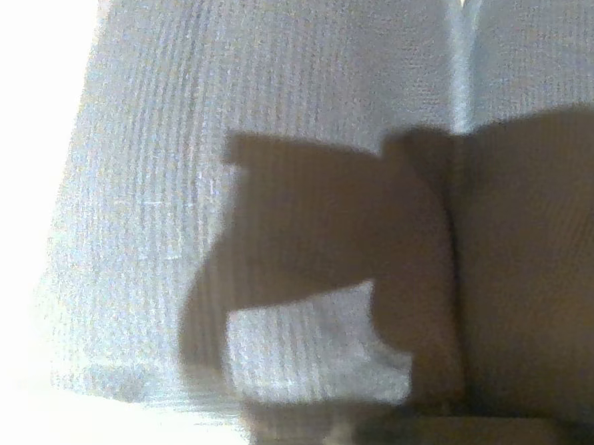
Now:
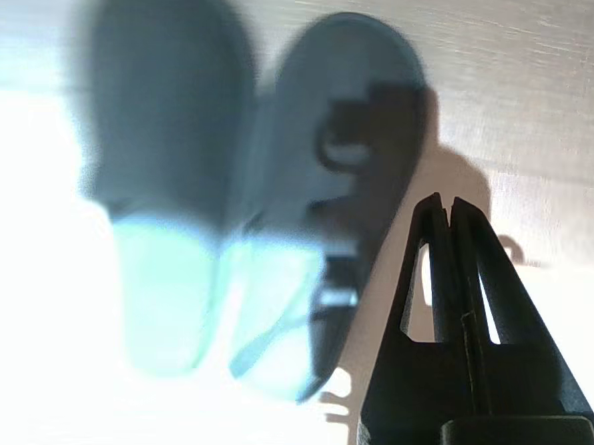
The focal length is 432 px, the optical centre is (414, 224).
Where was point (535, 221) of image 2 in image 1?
out of view
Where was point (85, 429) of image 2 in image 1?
out of view
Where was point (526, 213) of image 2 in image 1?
out of view
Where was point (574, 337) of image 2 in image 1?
out of view
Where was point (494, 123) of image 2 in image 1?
out of view
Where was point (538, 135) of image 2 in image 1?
out of view
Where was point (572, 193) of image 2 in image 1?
out of view
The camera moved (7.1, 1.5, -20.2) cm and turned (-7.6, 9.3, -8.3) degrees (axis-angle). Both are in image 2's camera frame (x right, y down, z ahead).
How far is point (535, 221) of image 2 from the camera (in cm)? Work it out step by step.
In image 1: out of view, so can't triangulate
Depth ≈ 32.8 cm
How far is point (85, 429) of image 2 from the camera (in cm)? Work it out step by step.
In image 1: out of view, so can't triangulate
Depth ≈ 29.9 cm
